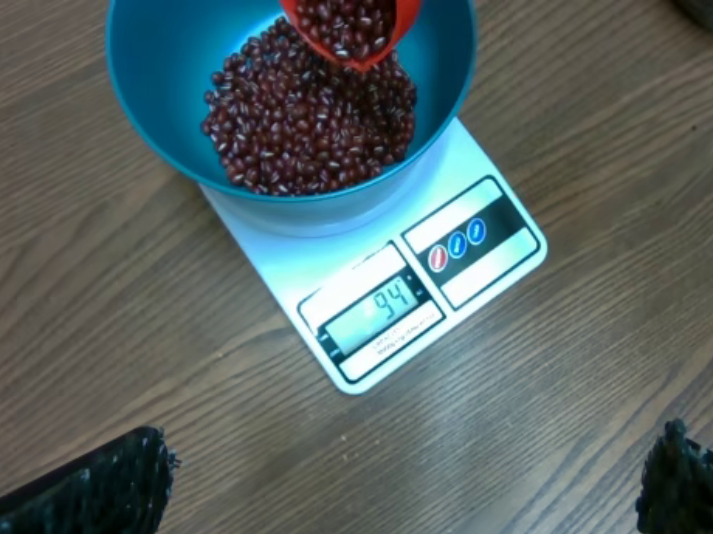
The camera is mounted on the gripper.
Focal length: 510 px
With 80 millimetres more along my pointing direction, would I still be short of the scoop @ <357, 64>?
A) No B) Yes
B) Yes
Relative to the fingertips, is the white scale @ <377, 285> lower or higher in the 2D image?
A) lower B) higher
B) higher
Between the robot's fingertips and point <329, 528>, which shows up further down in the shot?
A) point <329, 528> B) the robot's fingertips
A) point <329, 528>
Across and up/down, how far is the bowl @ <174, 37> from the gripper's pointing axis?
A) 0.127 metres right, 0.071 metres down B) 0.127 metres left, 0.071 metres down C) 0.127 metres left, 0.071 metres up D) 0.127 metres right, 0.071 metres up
C) 0.127 metres left, 0.071 metres up
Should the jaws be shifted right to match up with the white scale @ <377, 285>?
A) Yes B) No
B) No
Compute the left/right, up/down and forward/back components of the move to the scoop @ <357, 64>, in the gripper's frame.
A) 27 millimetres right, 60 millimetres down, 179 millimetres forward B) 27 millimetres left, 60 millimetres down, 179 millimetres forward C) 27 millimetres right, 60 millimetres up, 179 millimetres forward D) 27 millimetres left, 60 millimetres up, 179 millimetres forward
D) 27 millimetres left, 60 millimetres up, 179 millimetres forward
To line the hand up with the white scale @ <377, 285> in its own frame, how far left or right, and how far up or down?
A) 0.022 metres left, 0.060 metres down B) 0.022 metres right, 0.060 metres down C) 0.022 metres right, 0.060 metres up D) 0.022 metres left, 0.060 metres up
A) 0.022 metres left, 0.060 metres down
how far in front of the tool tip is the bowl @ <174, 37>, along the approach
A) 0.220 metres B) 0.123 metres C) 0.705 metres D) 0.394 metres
A) 0.220 metres
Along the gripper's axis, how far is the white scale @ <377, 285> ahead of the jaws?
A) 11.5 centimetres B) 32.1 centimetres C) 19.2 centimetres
C) 19.2 centimetres
